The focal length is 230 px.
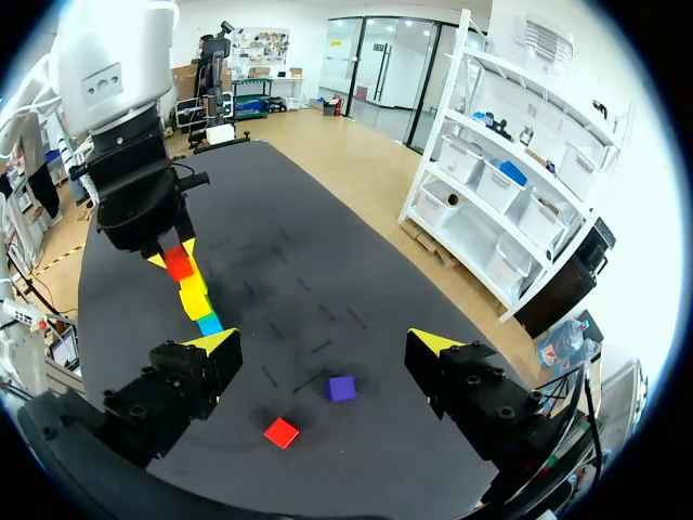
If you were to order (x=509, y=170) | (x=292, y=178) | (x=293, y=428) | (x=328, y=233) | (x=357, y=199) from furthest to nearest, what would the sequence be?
(x=357, y=199) > (x=509, y=170) > (x=292, y=178) > (x=328, y=233) > (x=293, y=428)

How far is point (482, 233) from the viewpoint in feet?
5.118

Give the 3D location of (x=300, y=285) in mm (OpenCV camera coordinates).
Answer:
(-53, 56, 383)

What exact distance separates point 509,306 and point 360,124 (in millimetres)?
3528

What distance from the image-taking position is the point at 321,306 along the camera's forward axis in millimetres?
363

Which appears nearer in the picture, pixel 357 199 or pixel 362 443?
pixel 362 443

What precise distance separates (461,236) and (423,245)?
30.1 centimetres

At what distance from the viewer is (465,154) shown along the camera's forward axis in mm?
1105

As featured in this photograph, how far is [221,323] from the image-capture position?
1.018 feet

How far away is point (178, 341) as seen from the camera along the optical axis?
27.1 centimetres

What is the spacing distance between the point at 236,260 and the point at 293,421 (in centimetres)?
29.0

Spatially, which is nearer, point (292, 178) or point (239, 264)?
point (239, 264)

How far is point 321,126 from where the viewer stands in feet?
10.017

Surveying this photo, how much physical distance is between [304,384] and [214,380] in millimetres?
238

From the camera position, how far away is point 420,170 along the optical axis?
142.8cm

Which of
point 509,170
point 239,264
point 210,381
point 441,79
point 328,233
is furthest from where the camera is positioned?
point 441,79

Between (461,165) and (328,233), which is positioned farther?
(461,165)

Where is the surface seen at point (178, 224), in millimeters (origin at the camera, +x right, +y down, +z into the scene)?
(-169, -30, 210)

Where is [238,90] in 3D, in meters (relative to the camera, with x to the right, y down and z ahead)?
(-1.348, -2.351, 2.510)

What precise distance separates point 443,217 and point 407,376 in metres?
1.380

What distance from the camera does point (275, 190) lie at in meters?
0.563

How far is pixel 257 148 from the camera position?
0.729 metres

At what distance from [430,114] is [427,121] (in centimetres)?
13.2
